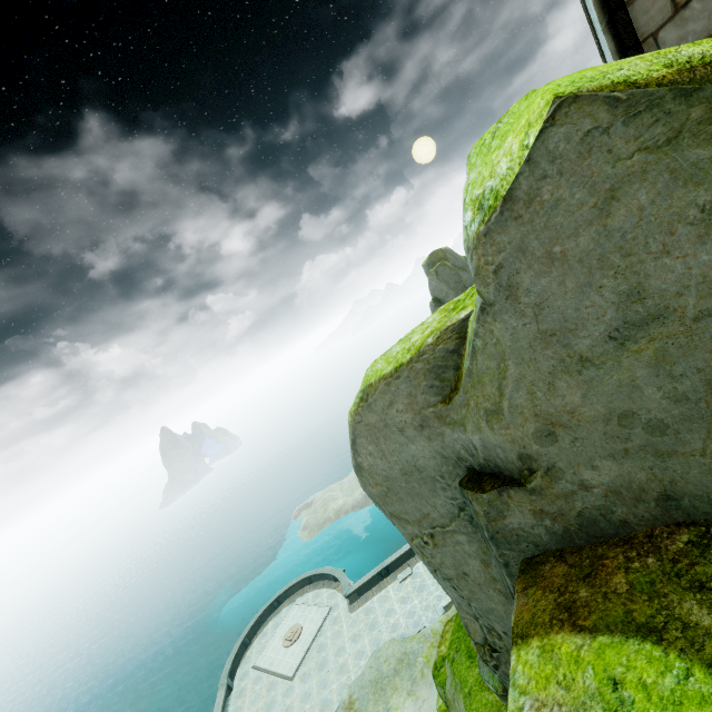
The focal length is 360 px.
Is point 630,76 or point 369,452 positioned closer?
point 630,76

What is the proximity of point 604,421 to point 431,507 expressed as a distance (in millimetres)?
1951

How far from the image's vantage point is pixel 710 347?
5.44ft

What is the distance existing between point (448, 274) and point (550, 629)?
24.6 meters

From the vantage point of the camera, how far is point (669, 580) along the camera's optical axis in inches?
66.9

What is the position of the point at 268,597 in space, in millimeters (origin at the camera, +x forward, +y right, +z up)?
(62062, -15225, -42183)

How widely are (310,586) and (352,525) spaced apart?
30465 mm

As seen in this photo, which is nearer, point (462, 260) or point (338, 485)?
point (462, 260)

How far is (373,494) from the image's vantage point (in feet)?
12.7

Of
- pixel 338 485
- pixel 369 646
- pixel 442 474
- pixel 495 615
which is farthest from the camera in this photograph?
pixel 338 485

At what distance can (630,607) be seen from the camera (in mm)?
1695

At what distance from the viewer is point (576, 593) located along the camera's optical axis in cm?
190

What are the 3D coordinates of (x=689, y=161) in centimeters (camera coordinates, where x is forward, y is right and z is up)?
(154, 144, 84)

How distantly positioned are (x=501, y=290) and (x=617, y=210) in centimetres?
66

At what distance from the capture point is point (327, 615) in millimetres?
30078

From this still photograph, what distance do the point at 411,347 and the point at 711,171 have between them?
2.15 meters

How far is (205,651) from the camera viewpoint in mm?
62594

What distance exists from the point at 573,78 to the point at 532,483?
2.36m

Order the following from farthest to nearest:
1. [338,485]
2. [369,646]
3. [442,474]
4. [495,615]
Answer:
1. [338,485]
2. [369,646]
3. [495,615]
4. [442,474]

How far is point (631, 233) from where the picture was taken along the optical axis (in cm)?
172

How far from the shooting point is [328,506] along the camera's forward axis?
70562 millimetres

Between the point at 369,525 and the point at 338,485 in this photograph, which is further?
the point at 338,485

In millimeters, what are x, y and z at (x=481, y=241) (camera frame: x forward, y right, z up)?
(2174, 764, 696)
